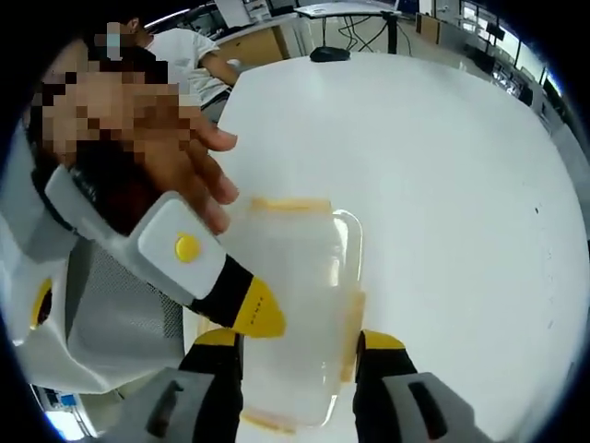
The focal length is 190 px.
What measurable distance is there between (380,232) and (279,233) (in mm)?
110

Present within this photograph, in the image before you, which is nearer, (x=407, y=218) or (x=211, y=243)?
(x=211, y=243)

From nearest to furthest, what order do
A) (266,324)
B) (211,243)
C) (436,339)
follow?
1. (211,243)
2. (266,324)
3. (436,339)

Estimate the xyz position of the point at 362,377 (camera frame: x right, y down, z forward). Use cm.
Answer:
(2.8, 6.1, 6.2)

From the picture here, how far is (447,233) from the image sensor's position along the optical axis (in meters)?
0.173

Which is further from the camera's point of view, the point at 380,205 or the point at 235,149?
the point at 235,149

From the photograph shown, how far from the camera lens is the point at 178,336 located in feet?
0.709

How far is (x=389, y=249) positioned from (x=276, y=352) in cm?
16.1

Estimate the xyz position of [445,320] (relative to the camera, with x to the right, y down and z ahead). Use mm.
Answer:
(160, 92, 146)

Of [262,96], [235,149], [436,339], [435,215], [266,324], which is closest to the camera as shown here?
[266,324]

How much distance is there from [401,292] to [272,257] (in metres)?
0.142

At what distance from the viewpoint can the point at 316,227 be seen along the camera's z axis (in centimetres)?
21.0

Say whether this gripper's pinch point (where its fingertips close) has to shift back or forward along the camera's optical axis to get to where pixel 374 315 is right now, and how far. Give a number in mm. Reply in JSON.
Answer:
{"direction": "forward", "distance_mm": 42}

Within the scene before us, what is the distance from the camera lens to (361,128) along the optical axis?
23.9 cm

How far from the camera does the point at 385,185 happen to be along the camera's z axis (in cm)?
20.7

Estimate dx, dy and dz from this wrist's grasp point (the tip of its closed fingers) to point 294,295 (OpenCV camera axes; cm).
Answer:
(-1.3, 0.8, 6.5)

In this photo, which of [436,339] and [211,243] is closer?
[211,243]

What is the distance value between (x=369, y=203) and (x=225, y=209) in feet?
0.589

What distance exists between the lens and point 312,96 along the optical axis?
285mm

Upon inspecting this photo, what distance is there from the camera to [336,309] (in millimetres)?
180

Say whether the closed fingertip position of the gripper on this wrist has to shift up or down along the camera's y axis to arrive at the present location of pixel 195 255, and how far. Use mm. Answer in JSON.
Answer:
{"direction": "up", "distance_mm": 49}

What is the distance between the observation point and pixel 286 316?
188 mm

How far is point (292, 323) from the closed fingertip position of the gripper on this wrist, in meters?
0.069

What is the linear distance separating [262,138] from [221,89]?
652 millimetres

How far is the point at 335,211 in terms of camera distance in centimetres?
21.0

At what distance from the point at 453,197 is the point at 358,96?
0.757ft

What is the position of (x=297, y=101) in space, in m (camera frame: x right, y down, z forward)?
(0.003, -0.239, 0.289)
